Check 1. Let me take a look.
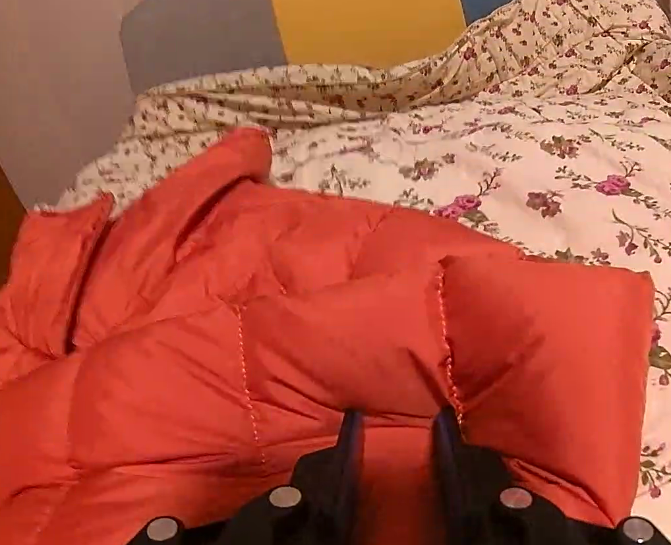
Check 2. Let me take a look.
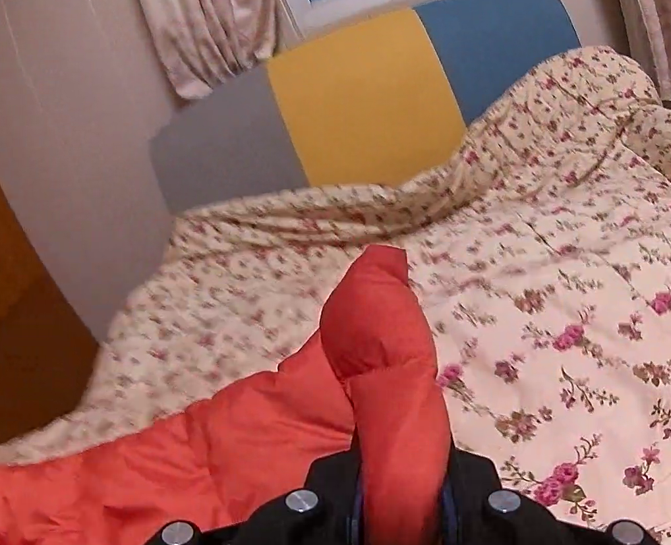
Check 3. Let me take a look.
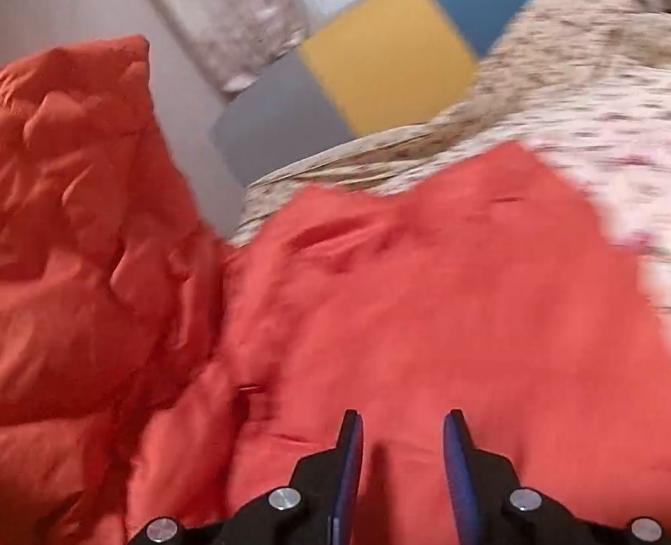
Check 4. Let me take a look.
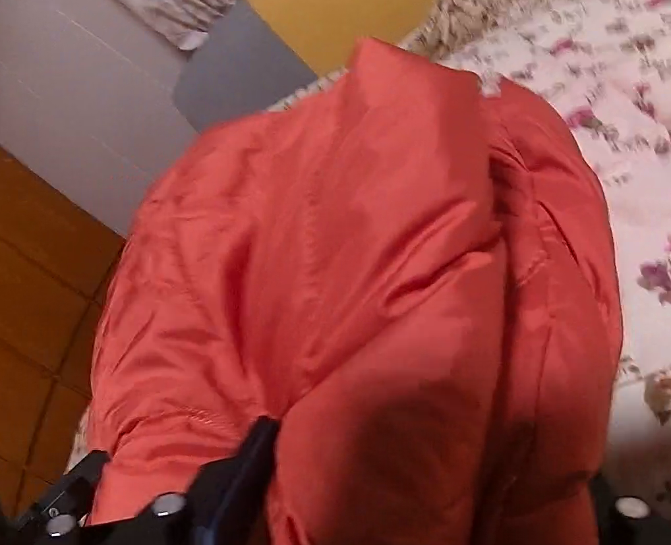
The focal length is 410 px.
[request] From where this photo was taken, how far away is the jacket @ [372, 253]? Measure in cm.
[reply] ~9.0 centimetres
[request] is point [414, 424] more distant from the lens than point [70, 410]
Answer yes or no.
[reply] no
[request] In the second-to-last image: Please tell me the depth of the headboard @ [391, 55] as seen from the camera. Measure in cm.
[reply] ~95.1 centimetres
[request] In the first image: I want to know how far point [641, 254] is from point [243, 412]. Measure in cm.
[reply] ~18.0 centimetres
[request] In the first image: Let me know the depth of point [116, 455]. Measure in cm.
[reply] ~10.2 centimetres
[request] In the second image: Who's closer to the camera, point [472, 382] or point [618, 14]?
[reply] point [472, 382]
